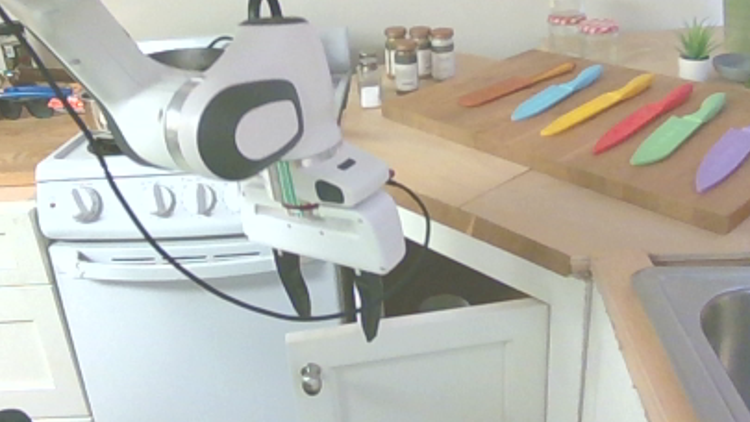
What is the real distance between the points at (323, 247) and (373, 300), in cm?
8.2
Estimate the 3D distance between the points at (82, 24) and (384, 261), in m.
0.346
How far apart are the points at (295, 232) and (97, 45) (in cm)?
27.6
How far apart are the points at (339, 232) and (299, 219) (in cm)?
5.6
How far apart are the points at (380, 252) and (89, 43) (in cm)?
32.4
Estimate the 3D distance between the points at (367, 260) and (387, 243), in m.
0.030
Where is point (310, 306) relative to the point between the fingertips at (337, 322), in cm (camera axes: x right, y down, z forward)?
-3.3, -1.4, 2.2
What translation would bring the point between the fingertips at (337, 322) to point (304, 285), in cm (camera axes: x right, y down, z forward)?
-3.8, -4.0, 1.0
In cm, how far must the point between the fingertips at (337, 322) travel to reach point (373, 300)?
6.8
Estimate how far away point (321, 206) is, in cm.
71.1
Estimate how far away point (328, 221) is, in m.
0.734
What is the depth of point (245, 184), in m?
0.791
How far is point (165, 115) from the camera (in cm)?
63.6
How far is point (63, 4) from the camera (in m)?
0.527
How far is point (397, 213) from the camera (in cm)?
71.6
